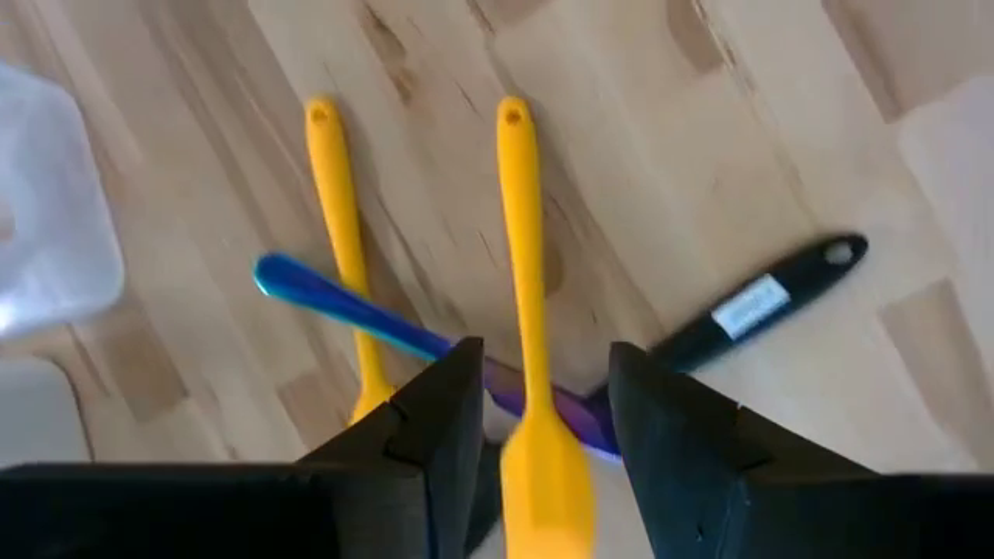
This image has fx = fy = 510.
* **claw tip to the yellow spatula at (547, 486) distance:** 12.2 cm
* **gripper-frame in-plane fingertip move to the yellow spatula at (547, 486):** 0.9 cm right and 9.7 cm down
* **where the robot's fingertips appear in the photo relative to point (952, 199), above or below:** below
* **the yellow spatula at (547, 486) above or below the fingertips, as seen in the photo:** below
